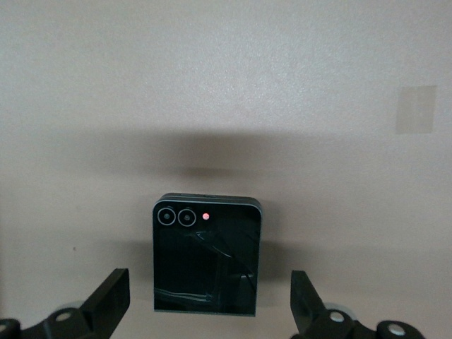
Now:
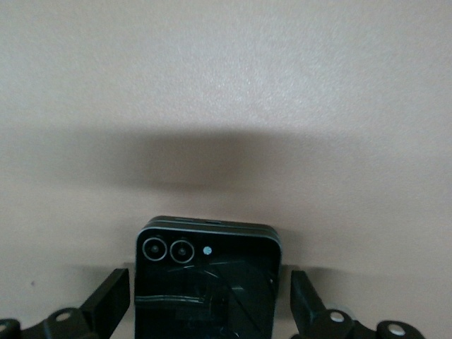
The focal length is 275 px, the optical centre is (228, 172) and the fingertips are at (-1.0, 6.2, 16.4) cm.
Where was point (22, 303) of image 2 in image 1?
[68, 266]
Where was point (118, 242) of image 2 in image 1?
[138, 214]
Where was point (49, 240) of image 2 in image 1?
[86, 215]
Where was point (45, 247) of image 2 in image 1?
[83, 220]
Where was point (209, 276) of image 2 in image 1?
[208, 236]
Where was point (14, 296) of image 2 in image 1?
[61, 260]
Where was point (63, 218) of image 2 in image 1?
[96, 197]
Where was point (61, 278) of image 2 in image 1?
[96, 245]
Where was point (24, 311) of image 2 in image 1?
[69, 272]
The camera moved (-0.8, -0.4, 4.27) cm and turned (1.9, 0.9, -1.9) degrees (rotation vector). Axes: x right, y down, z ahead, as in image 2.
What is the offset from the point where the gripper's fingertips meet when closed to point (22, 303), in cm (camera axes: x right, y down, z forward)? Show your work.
Same point in image 1: (68, 266)
Lens distortion: small
With the camera's turn undone = (68, 266) rotated by (-1.9, -0.9, 1.9) degrees = (57, 272)
Parallax in x = 57 − 22 = 35 px
Pixels from centre = 57 − 228 = -171 px
Depth = (focal length × move right − pixels from centre × move ahead) ÷ parallax = (275 × (-0.8) − (-171) × 4.27) ÷ 35 = (-220 − (-730.17)) ÷ 35 = 510.17 ÷ 35 = 14.6 cm
Right of the camera = (x − centre x) × depth ÷ focal length = (22 − 228) × 14.6 ÷ 275 = -10.9 cm
Down from the camera = (y − centre y) × depth ÷ focal length = (303 − 172) × 14.6 ÷ 275 = 7.0 cm
Offset = (right, down, depth) − fingertips = (-10.9, 7.0, 14.6) − (-1.0, 6.2, 16.4) = (-9.9, 0.8, -1.8) cm
Would closing now pinch that exact spot? no
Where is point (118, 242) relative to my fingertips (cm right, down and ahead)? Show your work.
Same point in image 1: (138, 214)
Lens distortion: small
With the camera's turn undone = (138, 214) rotated by (-1.9, -0.9, 1.9) degrees = (131, 221)
Parallax in y = 221 − 242 = -21 px
Pixels from centre = 221 − 172 = 49 px
Depth = (focal length × move down − pixels from centre × move ahead) ÷ parallax = (275 × (-0.4) − 49 × 4.27) ÷ (-21) = (-110 − 209.23) ÷ (-21) = -319.23 ÷ (-21) = 15.2 cm
Right of the camera = (x − centre x) × depth ÷ focal length = (118 − 228) × 15.2 ÷ 275 = -6.1 cm
Down from the camera = (y − centre y) × depth ÷ focal length = (242 − 172) × 15.2 ÷ 275 = 3.9 cm
Offset = (right, down, depth) − fingertips = (-6.1, 3.9, 15.2) − (-1.0, 6.2, 16.4) = (-5.1, -2.3, -1.2) cm
Would closing now pinch that exact spot? no
